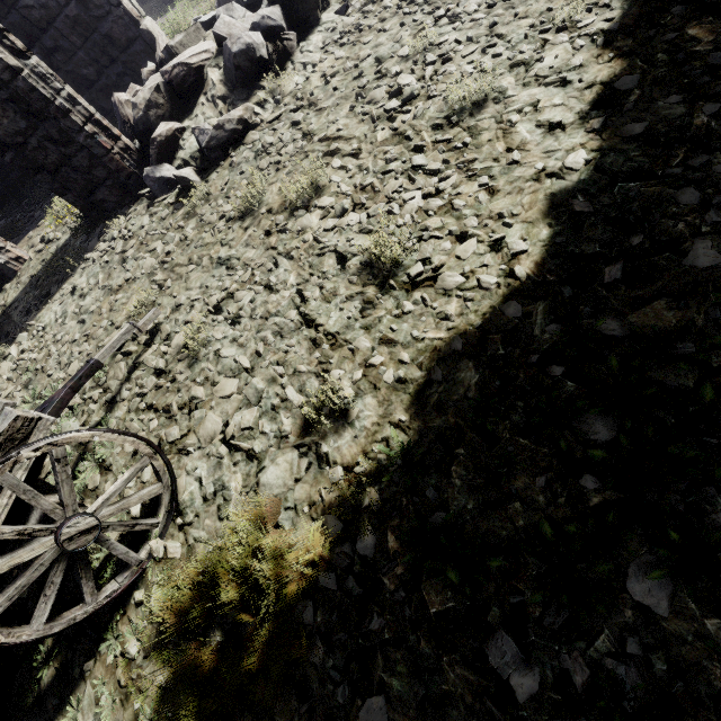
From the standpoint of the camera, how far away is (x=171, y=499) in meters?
2.70

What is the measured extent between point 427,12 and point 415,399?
4667 mm

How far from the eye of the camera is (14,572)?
3.19 m

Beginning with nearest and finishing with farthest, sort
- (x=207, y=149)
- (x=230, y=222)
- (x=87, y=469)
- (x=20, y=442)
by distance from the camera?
(x=20, y=442)
(x=87, y=469)
(x=230, y=222)
(x=207, y=149)

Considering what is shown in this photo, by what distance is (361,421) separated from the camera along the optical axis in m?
2.35

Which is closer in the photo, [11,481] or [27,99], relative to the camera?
[11,481]

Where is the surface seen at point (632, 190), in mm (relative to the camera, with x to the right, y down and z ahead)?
(1645, -1025, 2180)

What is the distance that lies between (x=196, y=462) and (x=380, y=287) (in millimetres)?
1956

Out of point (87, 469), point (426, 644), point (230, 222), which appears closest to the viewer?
point (426, 644)

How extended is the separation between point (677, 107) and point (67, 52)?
905cm

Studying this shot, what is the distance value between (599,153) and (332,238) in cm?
202

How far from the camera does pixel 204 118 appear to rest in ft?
15.9

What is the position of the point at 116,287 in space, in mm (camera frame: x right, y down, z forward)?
(-3018, -899, 4461)

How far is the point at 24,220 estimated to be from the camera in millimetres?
6965

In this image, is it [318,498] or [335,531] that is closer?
[335,531]

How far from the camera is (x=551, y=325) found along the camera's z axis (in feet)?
6.77

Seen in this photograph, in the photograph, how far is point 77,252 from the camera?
5137 millimetres

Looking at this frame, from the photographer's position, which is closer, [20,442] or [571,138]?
[20,442]

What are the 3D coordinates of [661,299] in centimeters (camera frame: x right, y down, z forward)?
(159, -32, 190)

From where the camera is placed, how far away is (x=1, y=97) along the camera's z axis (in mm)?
4238

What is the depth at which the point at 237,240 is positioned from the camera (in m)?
3.79

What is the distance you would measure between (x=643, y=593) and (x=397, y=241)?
2472 mm

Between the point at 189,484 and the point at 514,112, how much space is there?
3.88 metres
